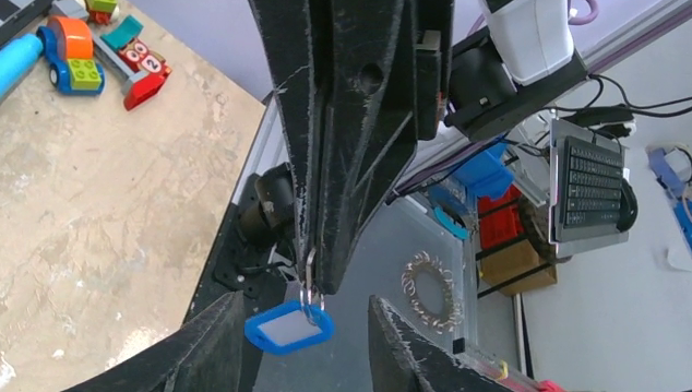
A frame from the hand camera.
Looking at this photo, is the point at (510, 179) or the point at (520, 307) farther from where the picture was taken? Tell me briefly.

I'd go with the point at (520, 307).

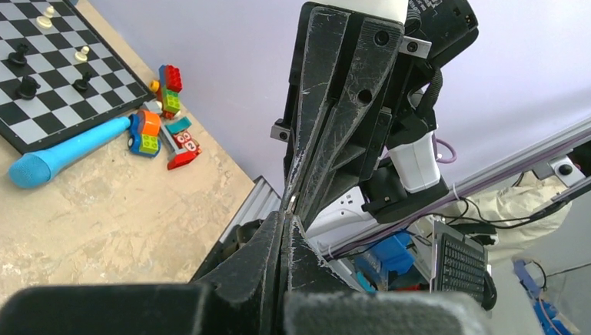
Looking at this photo, is the point at (443, 211) or the point at (4, 219) farther from where the picture was taken? Tell me briefly.

I'd go with the point at (443, 211).

